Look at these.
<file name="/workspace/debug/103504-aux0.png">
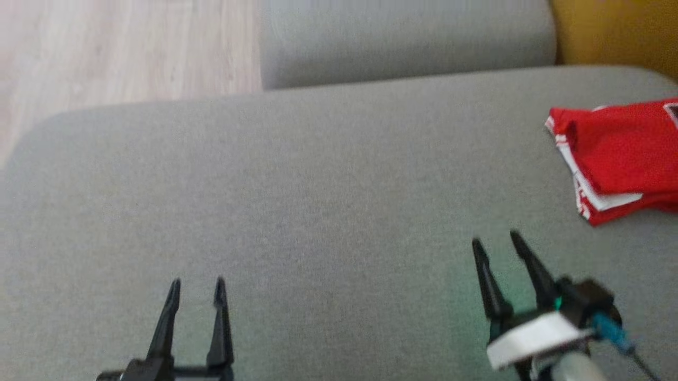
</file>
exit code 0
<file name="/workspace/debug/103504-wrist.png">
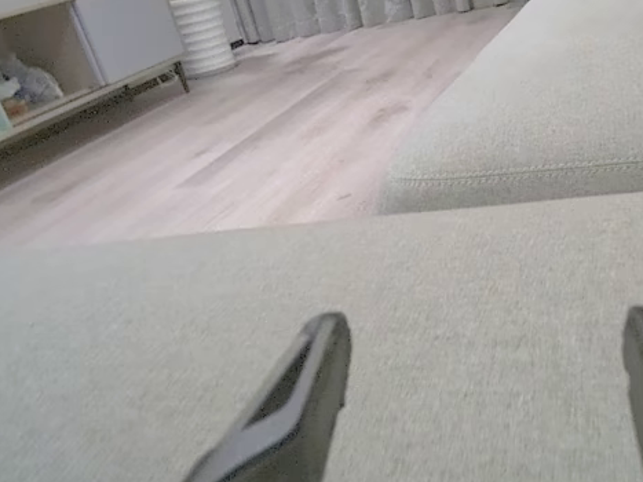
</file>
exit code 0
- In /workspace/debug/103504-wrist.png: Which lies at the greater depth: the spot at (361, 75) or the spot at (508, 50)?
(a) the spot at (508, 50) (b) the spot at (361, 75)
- b
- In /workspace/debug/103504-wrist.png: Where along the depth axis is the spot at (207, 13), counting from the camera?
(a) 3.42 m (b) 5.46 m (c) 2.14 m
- a
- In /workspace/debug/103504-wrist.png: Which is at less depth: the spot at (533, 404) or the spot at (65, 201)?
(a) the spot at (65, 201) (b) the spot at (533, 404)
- b
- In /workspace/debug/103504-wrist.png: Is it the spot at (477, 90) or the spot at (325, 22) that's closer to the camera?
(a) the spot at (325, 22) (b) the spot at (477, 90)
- b
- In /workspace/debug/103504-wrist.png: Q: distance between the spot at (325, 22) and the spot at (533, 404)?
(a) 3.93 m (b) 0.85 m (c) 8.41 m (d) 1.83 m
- a
